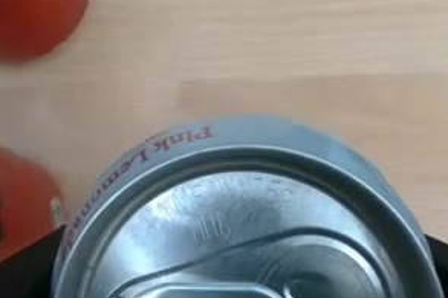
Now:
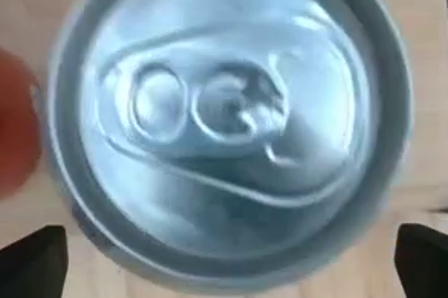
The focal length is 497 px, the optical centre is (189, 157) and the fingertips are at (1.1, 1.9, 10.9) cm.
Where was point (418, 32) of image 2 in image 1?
[441, 150]
